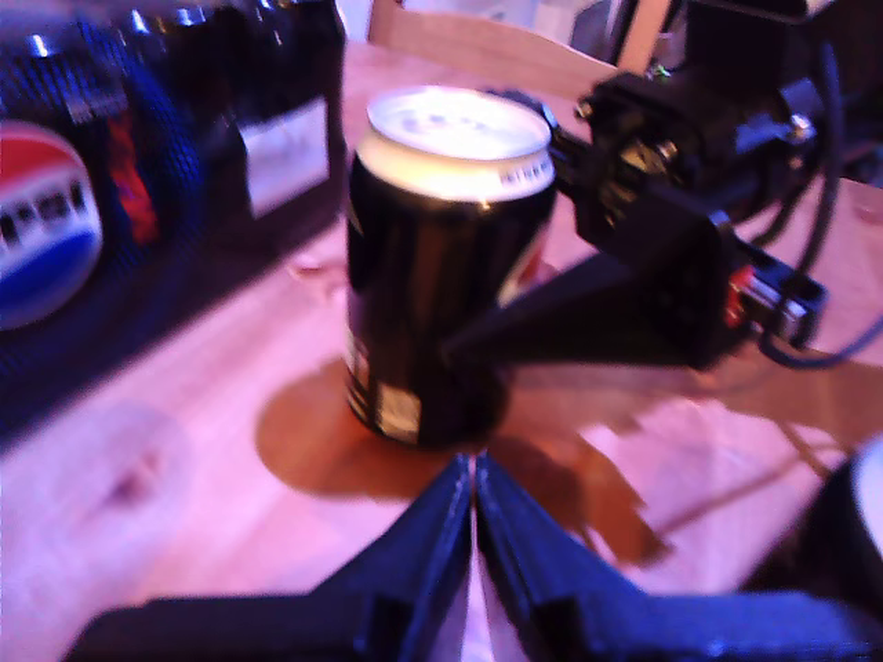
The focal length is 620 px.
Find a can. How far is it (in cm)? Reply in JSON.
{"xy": [451, 178], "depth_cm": 16.4}
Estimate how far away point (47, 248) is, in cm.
19.0
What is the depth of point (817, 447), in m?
0.271
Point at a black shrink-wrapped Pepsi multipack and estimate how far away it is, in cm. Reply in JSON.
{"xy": [173, 151], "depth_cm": 22.4}
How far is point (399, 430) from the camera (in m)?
0.223
